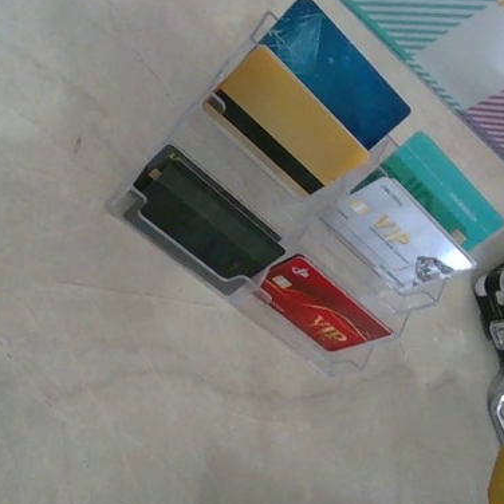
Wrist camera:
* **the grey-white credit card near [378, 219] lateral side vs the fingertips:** right
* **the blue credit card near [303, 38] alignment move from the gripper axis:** 4.3 cm right, 6.5 cm up
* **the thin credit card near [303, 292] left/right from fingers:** 5.3 cm right
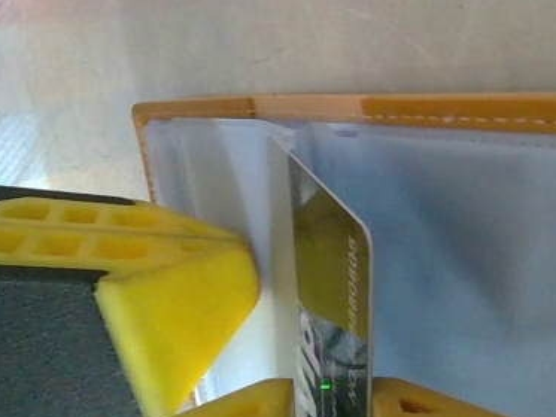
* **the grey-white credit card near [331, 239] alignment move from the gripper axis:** 0.0 cm right, 2.6 cm up
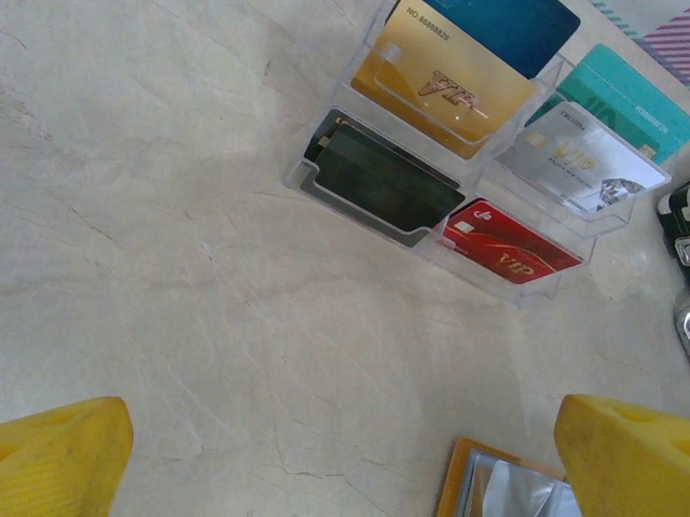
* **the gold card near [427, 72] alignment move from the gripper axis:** 4.7 cm right, 6.4 cm up
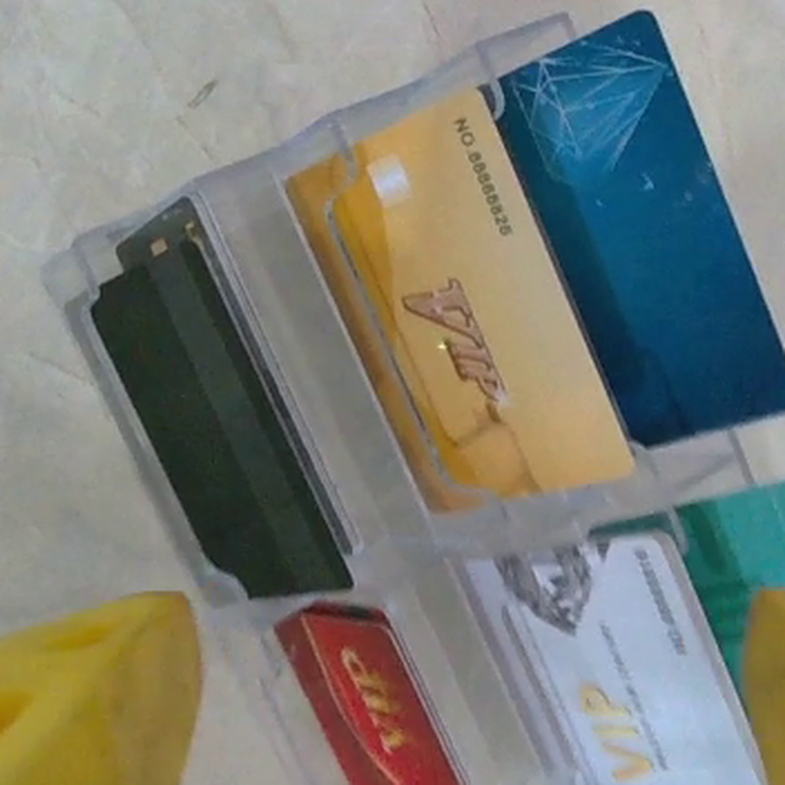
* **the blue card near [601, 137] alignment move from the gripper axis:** 2.7 cm right, 2.6 cm up
